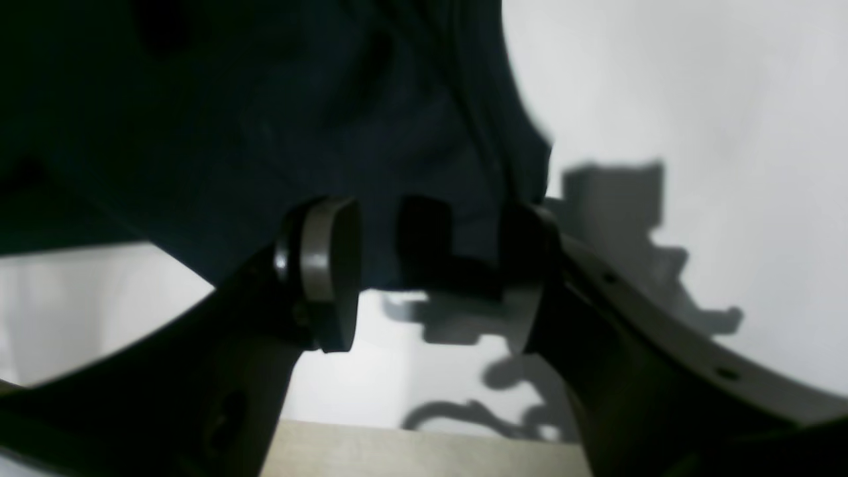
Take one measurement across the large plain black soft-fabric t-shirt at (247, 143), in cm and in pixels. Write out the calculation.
True size ~ 26.9 cm
Opposite edges: (21, 143), (544, 143)
Size in pixels = 544 - 21 = 523 px
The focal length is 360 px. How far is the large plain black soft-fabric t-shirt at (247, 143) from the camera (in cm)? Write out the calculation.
Depth = focal length * true size / size in pixels = 360 * 26.9 / 523 = 18.5 cm
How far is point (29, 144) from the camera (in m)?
0.185
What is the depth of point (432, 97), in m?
0.172
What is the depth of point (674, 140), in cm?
17.2
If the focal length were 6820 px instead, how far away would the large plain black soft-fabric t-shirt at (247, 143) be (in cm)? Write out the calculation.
Depth = focal length * true size / size in pixels = 6820 * 26.9 / 523 = 350.8 cm
